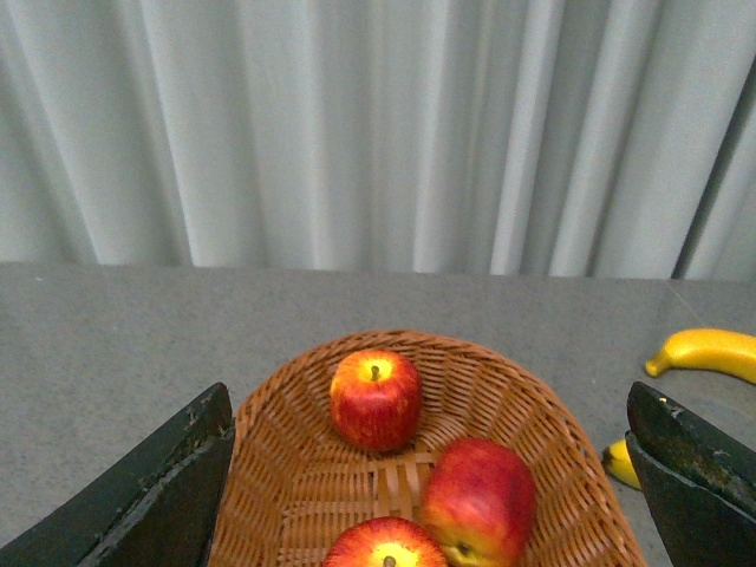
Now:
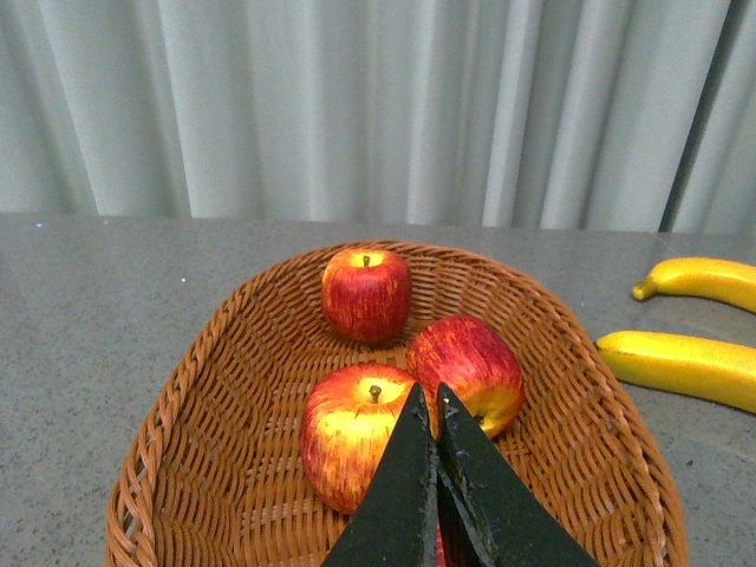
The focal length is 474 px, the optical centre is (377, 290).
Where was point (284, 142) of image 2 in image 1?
[286, 192]
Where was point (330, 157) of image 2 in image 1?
[334, 208]
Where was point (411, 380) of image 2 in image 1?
[425, 546]
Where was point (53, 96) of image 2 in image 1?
[48, 147]
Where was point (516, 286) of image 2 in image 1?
[529, 394]
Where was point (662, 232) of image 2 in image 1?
[675, 279]
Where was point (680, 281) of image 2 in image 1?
[695, 356]
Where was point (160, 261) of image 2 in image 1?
[163, 328]
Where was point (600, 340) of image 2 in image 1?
[612, 446]
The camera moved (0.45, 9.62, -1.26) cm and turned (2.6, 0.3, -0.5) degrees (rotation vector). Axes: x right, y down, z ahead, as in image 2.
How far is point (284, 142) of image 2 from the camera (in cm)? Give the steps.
In image 1: (286, 192)
Lens distortion: small
Corrected for the turn = (286, 192) rotated by (-2.6, -0.3, 0.5) degrees = (285, 213)
Disparity in y = 213 − 142 = 71 px
Pixels from centre = 213 − 290 = -77 px
Depth = (focal length × move down − pixels from centre × move ahead) ÷ disparity = (474 × 9.62 − (-77) × (-1.26)) ÷ 71 = (4559.88 − 97.02) ÷ 71 = 4462.86 ÷ 71 = 62.9 cm
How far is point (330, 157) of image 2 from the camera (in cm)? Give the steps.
In image 1: (334, 208)
Lens distortion: small
Corrected for the turn = (334, 208) rotated by (-2.6, -0.3, 0.5) degrees = (332, 230)
Disparity in y = 230 − 157 = 73 px
Pixels from centre = 230 − 290 = -60 px
Depth = (focal length × move down − pixels from centre × move ahead) ÷ disparity = (474 × 9.62 − (-60) × (-1.26)) ÷ 73 = (4559.88 − 75.6) ÷ 73 = 4484.28 ÷ 73 = 61.4 cm
